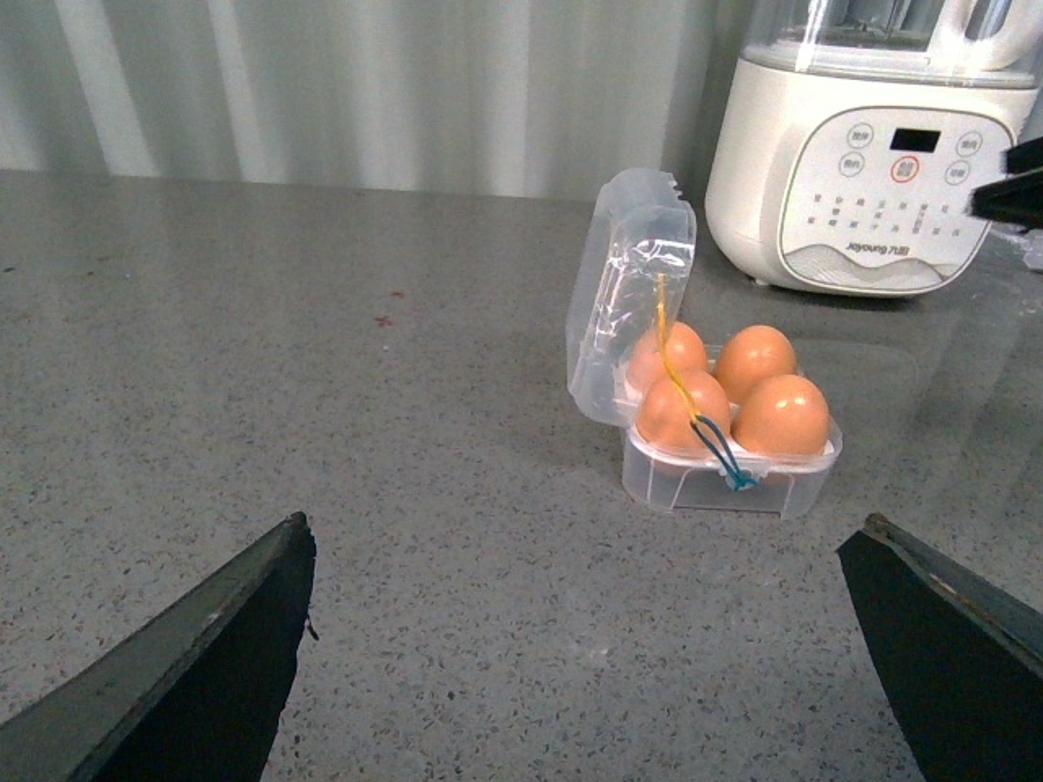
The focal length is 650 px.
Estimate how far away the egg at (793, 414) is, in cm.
28.6
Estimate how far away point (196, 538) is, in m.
0.280
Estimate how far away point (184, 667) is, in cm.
6.7
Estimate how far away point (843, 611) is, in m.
0.263
